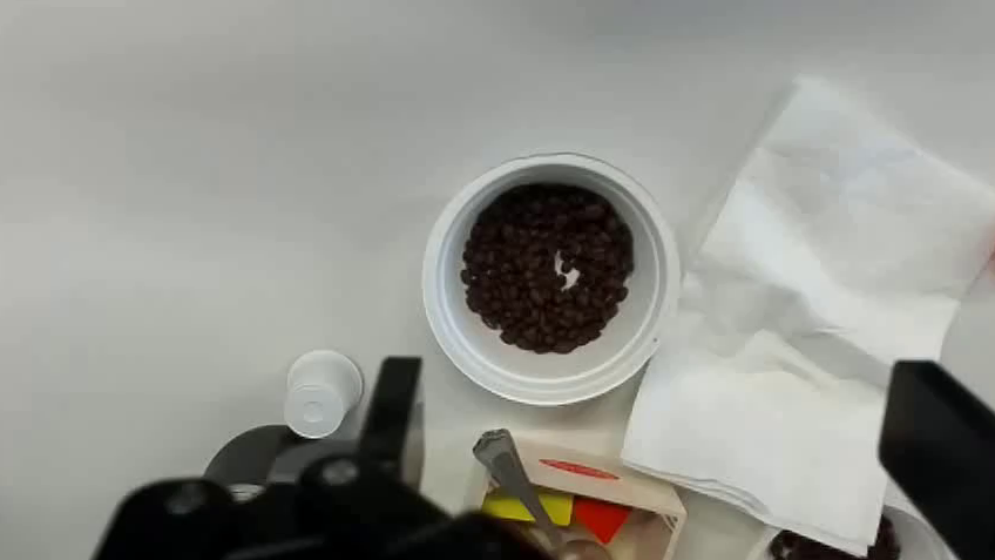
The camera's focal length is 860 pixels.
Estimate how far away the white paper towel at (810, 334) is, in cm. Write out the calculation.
True size ≈ 26.0 cm
Edges: (738, 504), (896, 132)
Size in the image = √((896 - 738)² + (504 - 132)²) = 404 px
Distance from the camera = focal length · true size / size in the image = 860 · 26.0 / 404 = 55.3 cm
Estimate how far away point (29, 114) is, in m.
0.540
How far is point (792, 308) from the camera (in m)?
0.563
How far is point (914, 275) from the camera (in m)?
0.569
